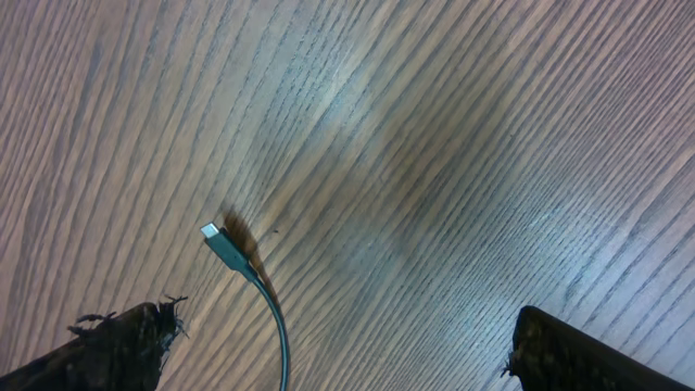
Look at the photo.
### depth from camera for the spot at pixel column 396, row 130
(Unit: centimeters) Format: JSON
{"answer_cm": 18.2}

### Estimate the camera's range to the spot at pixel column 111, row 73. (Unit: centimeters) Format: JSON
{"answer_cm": 18.8}

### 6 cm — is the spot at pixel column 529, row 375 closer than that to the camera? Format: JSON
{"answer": false}

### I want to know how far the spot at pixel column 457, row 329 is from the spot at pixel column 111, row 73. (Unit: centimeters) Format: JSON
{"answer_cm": 23.9}

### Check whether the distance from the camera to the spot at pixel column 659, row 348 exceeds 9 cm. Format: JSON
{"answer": true}

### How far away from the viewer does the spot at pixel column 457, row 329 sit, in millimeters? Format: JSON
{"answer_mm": 201}

